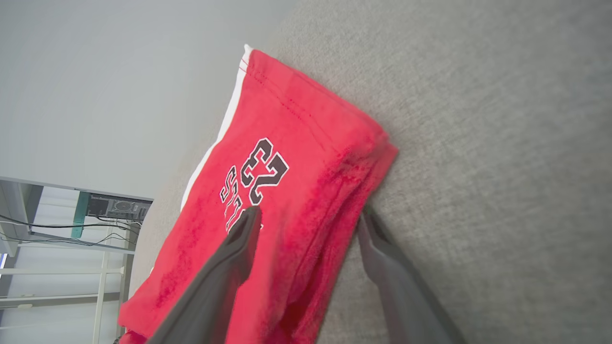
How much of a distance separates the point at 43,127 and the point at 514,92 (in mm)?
923

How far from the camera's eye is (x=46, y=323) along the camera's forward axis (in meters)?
1.478

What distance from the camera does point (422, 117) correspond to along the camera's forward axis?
87mm

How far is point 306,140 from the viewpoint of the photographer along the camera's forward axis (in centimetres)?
12.2

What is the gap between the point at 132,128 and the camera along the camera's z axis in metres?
0.645

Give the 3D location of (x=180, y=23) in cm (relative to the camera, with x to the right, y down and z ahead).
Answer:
(-24.0, -32.1, 43.9)

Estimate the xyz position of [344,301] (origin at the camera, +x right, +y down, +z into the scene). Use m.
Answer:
(0.016, 0.047, 0.099)

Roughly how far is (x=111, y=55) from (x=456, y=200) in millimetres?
660

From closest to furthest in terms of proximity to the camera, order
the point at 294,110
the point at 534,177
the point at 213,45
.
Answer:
1. the point at 534,177
2. the point at 294,110
3. the point at 213,45

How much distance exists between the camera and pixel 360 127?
0.294 ft

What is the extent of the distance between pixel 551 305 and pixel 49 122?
91.1 centimetres

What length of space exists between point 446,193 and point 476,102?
3.1cm

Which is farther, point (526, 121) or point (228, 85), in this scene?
point (228, 85)

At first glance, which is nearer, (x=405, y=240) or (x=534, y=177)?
(x=534, y=177)

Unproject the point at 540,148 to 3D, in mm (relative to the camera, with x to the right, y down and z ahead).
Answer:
(62, -11, 61)

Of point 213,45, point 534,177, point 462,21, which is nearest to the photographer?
point 534,177

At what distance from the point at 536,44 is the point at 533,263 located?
0.062m

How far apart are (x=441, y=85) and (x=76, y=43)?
0.660 metres

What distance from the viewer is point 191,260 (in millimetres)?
187

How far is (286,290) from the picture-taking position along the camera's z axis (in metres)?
0.103

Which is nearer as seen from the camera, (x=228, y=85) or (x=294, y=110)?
(x=294, y=110)

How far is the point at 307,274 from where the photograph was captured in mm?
102

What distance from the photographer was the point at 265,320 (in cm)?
10.4
